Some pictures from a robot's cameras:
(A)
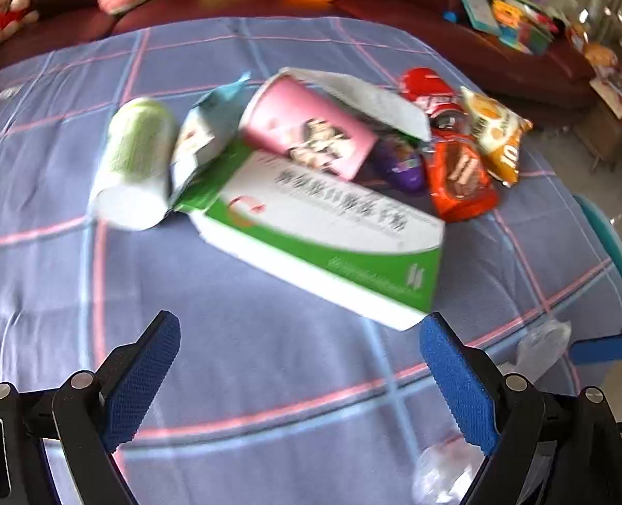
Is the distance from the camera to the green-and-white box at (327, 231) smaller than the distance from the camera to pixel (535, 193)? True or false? True.
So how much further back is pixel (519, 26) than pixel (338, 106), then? 83.1 centimetres.
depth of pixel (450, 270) 22.4 centimetres.
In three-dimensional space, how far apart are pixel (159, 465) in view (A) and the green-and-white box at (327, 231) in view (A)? 16.1 centimetres.
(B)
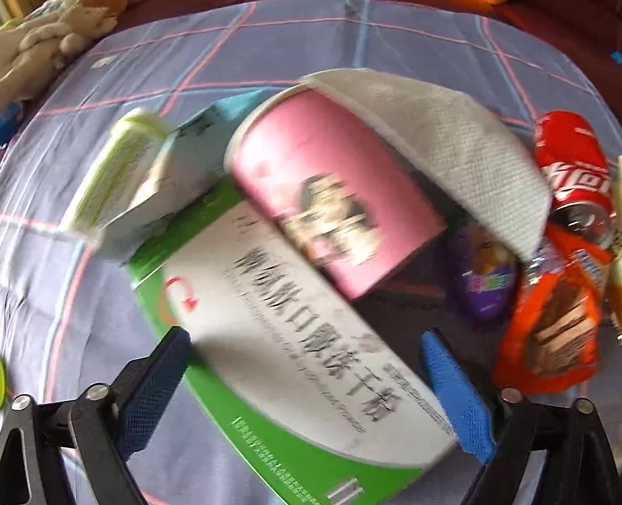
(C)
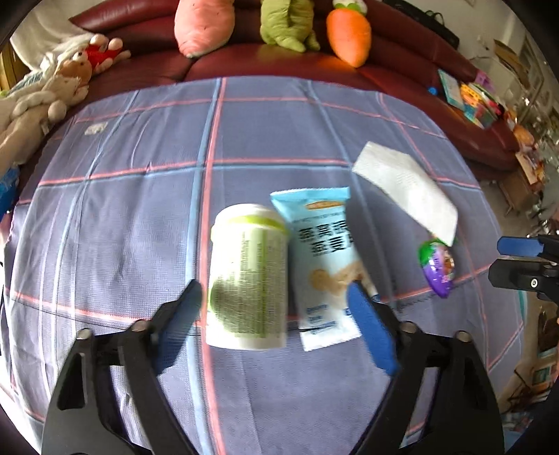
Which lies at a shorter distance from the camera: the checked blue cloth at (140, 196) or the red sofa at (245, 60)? The checked blue cloth.
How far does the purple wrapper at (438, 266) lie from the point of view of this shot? 17.4 centimetres.
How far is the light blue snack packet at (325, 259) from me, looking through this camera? 15.3 centimetres.
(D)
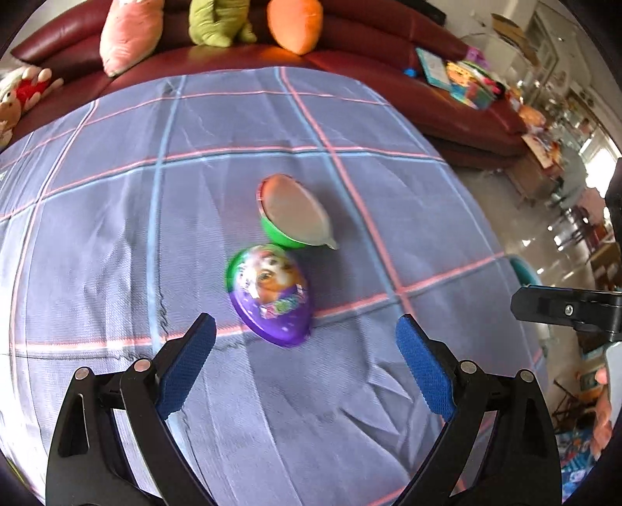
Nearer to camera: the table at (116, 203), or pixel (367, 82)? The table at (116, 203).
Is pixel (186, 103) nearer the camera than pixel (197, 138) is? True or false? False.
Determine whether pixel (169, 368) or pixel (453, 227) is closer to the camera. Pixel (169, 368).
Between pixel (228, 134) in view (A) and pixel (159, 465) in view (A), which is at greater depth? Pixel (228, 134) in view (A).
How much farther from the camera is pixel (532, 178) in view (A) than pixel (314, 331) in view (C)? 17.1 centimetres.
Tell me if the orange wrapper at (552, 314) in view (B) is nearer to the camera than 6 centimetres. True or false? False.
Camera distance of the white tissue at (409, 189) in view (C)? 18.7 centimetres.
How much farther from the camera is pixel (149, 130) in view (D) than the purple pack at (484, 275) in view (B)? 7.5 centimetres.
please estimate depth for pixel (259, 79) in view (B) 23.7 centimetres.
